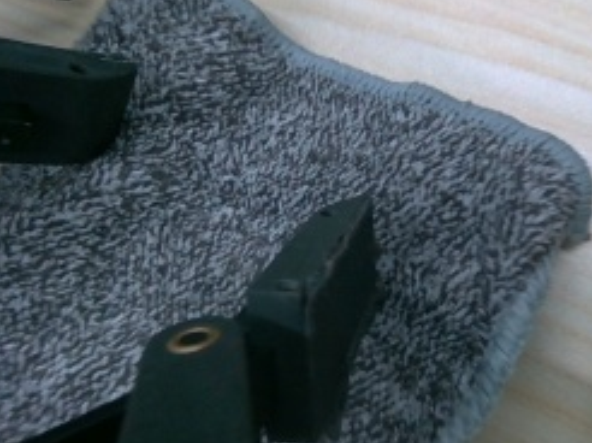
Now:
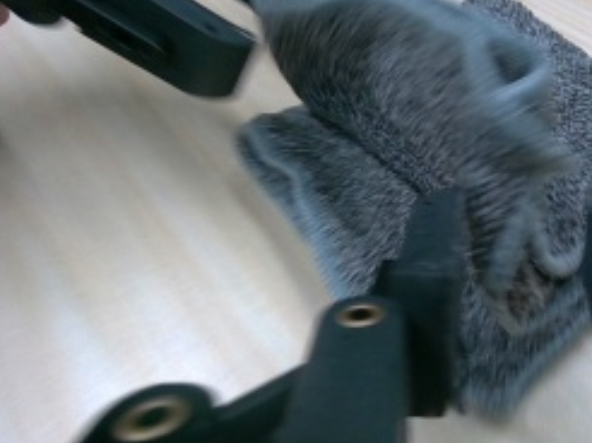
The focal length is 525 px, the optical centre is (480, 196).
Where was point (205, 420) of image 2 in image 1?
on the gripper
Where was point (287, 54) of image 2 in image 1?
moved
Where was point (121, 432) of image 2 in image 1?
on the gripper
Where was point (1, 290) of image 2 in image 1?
out of view
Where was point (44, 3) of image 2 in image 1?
moved
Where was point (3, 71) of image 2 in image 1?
out of view
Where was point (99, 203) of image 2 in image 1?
out of view
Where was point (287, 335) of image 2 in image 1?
out of view
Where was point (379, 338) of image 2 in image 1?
on the gripper
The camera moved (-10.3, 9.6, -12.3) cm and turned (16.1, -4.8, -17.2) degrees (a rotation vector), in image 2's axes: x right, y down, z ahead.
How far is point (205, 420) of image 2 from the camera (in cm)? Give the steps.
Same point in image 1: it moves with the camera, so can't triangulate
Depth ≈ 5.8 cm
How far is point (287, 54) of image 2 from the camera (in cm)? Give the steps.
Same point in image 1: it moved, so can't triangulate
Depth ≈ 16.5 cm
